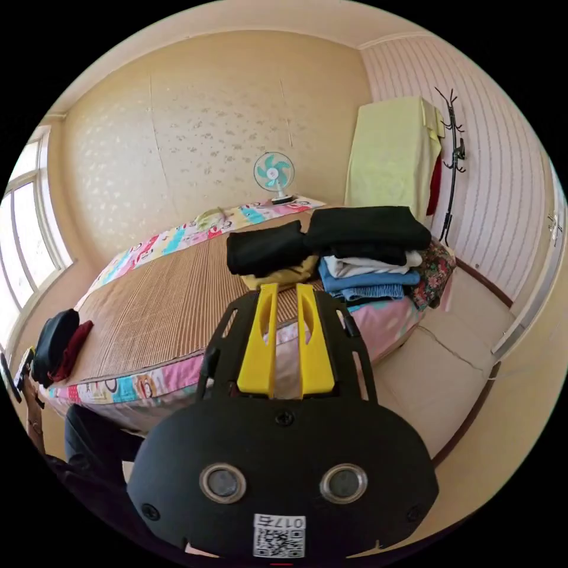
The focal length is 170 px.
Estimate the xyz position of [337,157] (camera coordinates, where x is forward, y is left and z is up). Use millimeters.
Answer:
(1458, -596, 1481)

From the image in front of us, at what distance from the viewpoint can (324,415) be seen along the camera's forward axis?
44 millimetres

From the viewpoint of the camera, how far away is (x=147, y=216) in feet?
4.100

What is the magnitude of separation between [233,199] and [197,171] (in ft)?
1.535

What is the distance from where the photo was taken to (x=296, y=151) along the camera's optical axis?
53.78 inches

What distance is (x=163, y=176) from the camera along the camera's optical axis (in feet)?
3.688

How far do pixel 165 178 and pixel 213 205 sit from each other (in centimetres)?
58.6

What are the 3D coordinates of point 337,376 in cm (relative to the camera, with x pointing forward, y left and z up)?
(6.2, -2.2, -3.6)

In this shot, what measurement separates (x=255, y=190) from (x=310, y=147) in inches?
30.48

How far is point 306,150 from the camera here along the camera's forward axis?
54.32 inches

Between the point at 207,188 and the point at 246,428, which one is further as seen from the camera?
the point at 207,188

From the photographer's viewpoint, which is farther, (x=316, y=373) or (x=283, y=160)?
(x=283, y=160)

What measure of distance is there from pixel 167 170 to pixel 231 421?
6.374 ft

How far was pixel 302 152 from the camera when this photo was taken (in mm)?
1387

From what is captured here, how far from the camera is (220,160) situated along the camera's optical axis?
49.09 inches

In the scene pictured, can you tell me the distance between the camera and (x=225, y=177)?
4.463 feet

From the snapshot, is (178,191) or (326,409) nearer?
(326,409)
